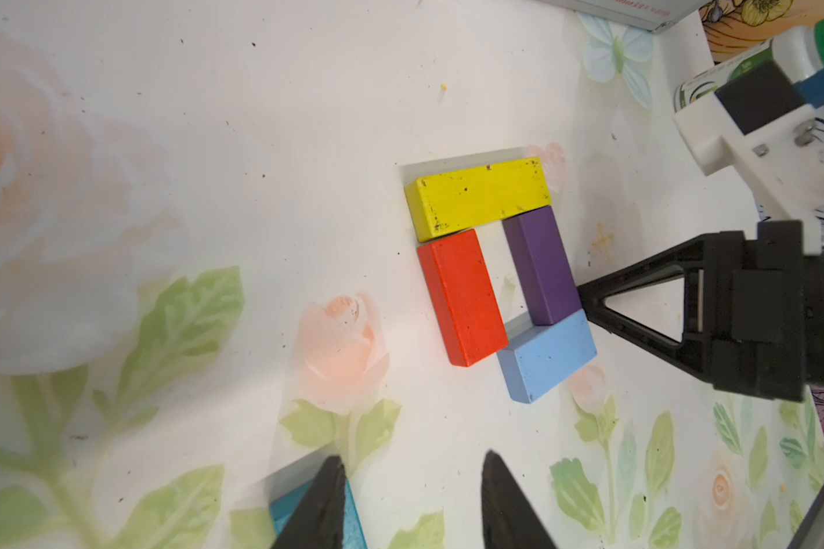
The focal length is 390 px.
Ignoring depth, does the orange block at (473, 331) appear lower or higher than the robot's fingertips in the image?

In the image, the orange block at (473, 331) appears higher than the robot's fingertips.

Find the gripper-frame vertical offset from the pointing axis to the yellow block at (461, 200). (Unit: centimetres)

In the gripper's frame, the vertical correction needed to align with the yellow block at (461, 200) is 2.2 centimetres up.

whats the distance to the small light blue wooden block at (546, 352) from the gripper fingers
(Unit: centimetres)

Around 14.0 centimetres to the small light blue wooden block at (546, 352).

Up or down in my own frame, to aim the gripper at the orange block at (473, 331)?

In the gripper's frame, the vertical direction toward the orange block at (473, 331) is down.

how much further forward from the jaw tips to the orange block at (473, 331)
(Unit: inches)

The orange block at (473, 331) is 3.7 inches ahead.

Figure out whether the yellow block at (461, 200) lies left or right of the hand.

Right, no doubt.

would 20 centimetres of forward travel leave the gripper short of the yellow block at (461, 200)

No.

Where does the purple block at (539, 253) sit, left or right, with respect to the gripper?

Looks like right.

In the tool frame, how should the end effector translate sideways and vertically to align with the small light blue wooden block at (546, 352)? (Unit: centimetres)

In the gripper's own frame, pointing the fingers straight at the small light blue wooden block at (546, 352) calls for a shift of 7.2 centimetres to the right and 5.2 centimetres down.

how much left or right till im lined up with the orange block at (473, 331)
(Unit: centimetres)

2.8 centimetres to the right.

